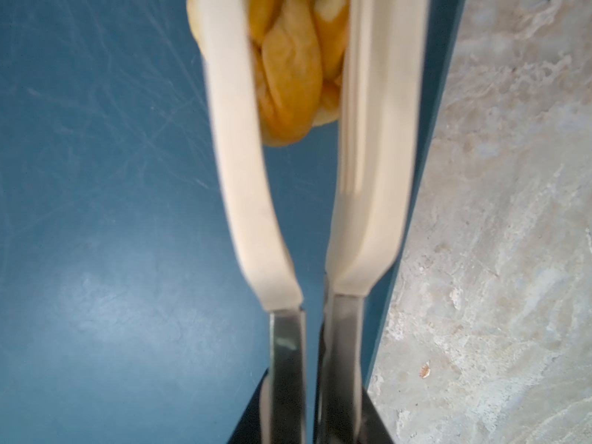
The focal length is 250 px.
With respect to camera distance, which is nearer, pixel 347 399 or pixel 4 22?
pixel 347 399

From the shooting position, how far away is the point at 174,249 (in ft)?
0.371

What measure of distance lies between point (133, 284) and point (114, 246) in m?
0.018

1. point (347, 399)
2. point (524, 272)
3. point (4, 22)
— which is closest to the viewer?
point (347, 399)

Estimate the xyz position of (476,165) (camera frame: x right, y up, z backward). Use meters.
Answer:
(0.094, 0.027, -0.129)

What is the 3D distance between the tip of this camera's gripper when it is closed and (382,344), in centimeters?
7.8

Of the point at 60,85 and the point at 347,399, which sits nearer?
the point at 347,399

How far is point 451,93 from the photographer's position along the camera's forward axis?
119 millimetres

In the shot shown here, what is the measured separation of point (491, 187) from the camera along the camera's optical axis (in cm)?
13.2

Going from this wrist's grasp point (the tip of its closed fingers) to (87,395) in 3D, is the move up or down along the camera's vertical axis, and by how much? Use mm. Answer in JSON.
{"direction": "down", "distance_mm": 25}

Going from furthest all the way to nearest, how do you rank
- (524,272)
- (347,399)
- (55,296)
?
(524,272)
(55,296)
(347,399)

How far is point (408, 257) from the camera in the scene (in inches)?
5.36

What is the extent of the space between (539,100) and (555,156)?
0.031 m

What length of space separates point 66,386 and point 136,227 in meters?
0.087

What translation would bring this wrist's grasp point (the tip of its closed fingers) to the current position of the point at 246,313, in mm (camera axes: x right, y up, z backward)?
(-27, 13, -34)

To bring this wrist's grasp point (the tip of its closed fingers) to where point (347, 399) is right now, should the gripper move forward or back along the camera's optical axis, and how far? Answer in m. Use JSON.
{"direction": "back", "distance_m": 0.031}

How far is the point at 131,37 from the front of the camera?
0.094 meters

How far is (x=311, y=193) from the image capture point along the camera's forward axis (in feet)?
0.379

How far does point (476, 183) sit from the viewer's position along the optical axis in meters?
0.131

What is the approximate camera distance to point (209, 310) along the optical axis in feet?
0.399

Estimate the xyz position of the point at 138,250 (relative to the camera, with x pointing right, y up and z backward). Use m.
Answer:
(-0.069, -0.012, -0.111)

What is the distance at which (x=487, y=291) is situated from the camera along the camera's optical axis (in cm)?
14.8

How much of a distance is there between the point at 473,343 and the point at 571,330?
0.077m

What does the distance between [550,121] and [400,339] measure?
0.445ft

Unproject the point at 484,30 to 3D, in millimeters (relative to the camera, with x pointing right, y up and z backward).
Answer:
(84, 80, -115)

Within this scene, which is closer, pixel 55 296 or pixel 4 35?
pixel 4 35

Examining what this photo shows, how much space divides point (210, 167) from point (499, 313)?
0.619ft
